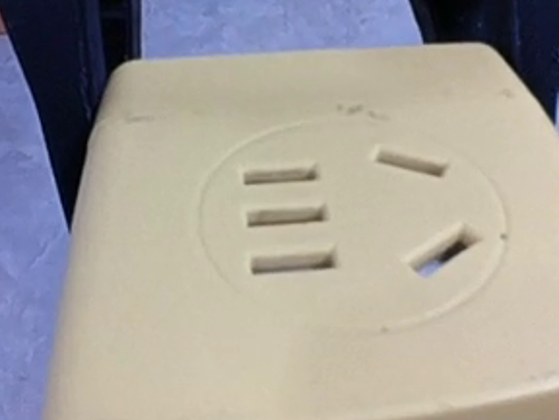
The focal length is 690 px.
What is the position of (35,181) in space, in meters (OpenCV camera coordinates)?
(-0.158, -0.015, 0.427)

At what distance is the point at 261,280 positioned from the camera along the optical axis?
6.0cm

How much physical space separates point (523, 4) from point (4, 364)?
35.0 centimetres

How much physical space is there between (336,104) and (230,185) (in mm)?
18

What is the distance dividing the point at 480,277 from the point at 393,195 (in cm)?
1.3

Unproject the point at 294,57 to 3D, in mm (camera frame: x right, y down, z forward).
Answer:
(2, -20, 87)

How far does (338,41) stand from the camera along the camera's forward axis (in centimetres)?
48.7

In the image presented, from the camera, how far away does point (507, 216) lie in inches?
2.53

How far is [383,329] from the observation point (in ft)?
0.182

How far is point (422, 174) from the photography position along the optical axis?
72 millimetres

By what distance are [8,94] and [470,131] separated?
18.02 inches

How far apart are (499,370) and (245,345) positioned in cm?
2.0

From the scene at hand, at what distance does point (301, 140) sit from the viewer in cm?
7.4

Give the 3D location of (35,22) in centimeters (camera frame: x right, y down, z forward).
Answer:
(-3.4, -2.5, 8.9)

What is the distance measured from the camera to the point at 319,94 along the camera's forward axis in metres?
0.081

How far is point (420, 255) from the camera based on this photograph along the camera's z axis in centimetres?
6.2

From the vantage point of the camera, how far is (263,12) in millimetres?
506

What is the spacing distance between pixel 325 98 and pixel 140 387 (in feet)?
0.139
